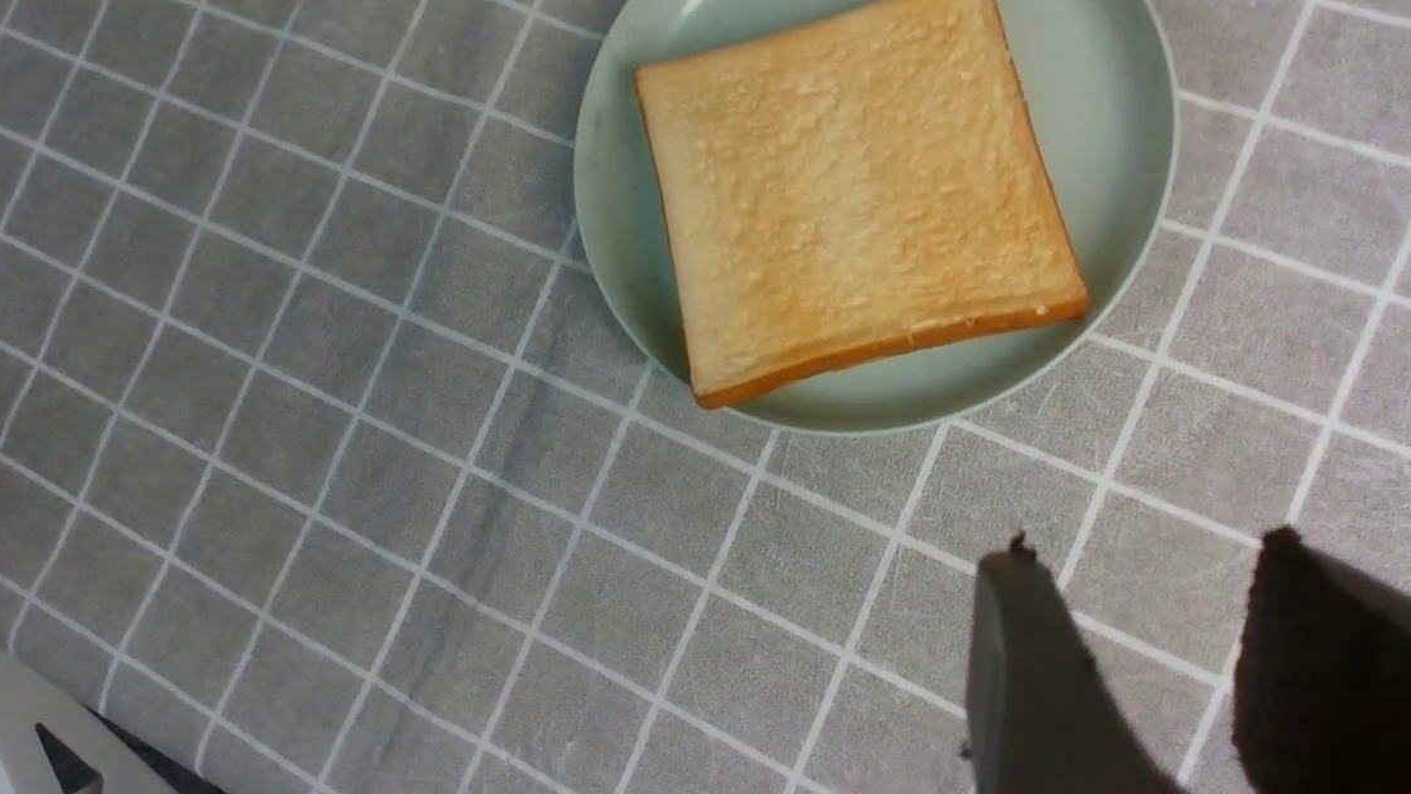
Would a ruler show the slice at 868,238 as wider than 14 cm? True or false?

False

